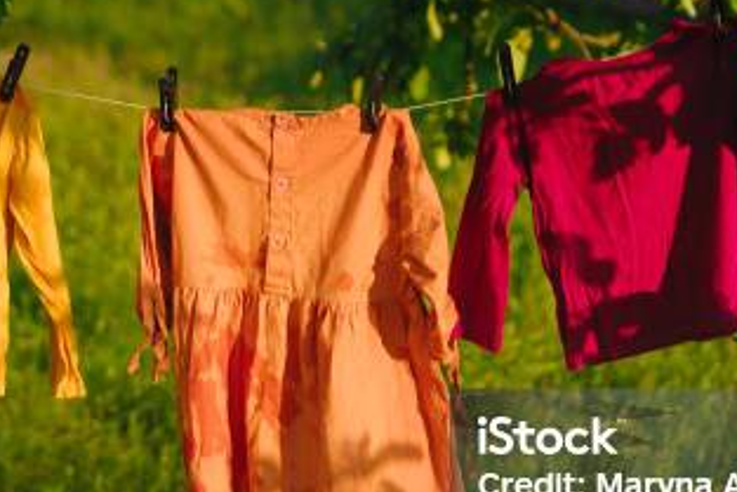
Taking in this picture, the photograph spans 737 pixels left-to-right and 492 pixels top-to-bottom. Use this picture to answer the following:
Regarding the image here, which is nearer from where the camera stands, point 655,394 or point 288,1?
point 655,394

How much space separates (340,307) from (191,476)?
40 cm

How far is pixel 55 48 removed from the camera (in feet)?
28.5

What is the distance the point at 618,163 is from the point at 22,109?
3.46 feet

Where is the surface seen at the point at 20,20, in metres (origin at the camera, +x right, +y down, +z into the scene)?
(-1.72, -1.11, 9.10)

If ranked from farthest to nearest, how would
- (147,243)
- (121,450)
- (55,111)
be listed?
(55,111) > (121,450) > (147,243)

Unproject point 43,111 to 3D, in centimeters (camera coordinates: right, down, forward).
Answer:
(-136, -56, 770)

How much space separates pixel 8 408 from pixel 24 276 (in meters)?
1.05

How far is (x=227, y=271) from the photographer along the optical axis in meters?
3.26

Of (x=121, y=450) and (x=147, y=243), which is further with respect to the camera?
(x=121, y=450)

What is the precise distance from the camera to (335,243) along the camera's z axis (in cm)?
323

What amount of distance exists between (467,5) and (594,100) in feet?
3.88

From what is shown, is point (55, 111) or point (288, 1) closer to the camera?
point (55, 111)

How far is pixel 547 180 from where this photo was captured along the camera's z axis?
3.30m

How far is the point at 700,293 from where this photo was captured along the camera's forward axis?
336 centimetres

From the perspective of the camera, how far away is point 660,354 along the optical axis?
5588mm

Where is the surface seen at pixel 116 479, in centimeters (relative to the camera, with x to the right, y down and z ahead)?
(-67, 62, 490)

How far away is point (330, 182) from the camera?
3.22m

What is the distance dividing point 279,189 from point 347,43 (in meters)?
1.36

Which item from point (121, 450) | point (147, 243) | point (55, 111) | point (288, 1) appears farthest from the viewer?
point (288, 1)

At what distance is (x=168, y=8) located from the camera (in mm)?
9513

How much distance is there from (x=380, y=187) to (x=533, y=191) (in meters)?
0.28

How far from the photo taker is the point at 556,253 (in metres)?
3.36
